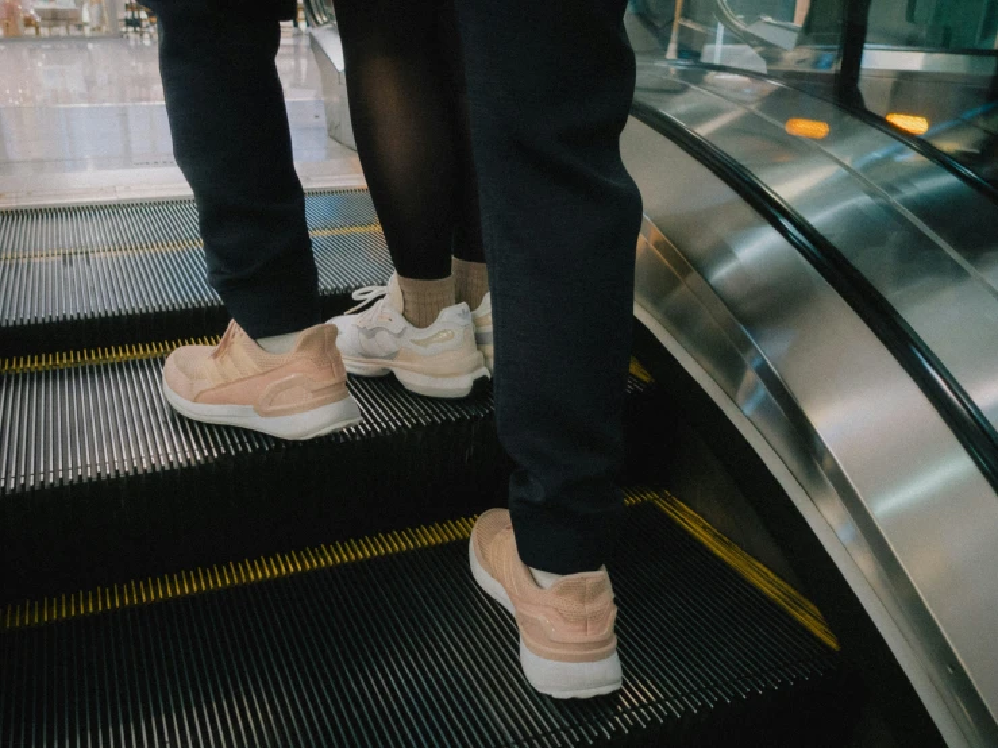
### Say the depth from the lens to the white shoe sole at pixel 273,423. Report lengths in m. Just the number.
1.57

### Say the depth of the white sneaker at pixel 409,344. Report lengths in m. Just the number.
1.70

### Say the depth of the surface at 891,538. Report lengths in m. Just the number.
1.41

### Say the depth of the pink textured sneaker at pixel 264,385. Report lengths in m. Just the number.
1.55

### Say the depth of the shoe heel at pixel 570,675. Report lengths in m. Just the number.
1.40

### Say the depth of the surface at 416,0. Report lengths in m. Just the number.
1.53

